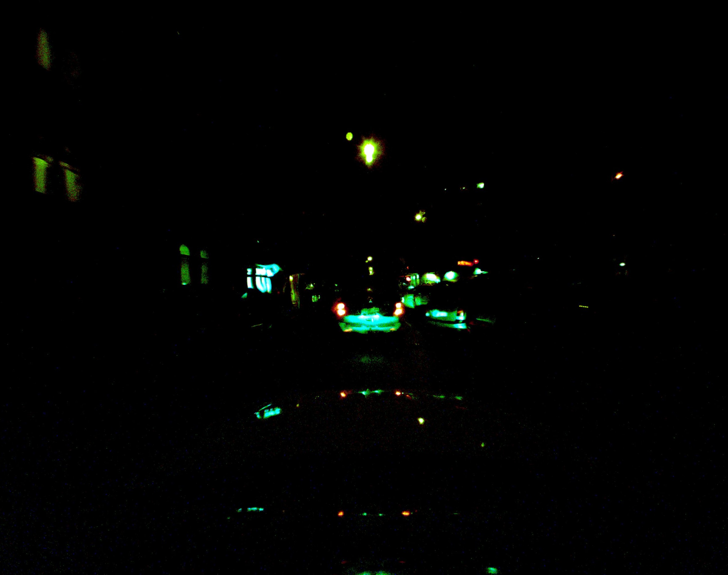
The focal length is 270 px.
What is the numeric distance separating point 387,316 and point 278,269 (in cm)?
1565

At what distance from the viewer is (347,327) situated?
7508 millimetres

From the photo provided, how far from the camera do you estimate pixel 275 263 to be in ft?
75.8

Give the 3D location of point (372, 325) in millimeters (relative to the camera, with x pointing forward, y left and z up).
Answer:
(7505, -85, -1088)

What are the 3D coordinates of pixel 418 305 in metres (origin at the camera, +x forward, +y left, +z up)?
(13.89, -2.50, -0.99)

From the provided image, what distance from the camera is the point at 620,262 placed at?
44.7ft

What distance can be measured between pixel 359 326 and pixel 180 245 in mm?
9172

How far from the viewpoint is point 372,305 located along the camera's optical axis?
759 cm

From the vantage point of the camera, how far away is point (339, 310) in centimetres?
769

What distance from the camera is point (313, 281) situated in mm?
52513

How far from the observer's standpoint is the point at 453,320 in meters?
7.67

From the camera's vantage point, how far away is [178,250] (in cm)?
1145

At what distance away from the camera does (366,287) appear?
7.67 m

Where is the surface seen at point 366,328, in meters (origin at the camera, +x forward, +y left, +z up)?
(7.49, 0.07, -1.17)

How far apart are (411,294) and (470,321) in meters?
10.7
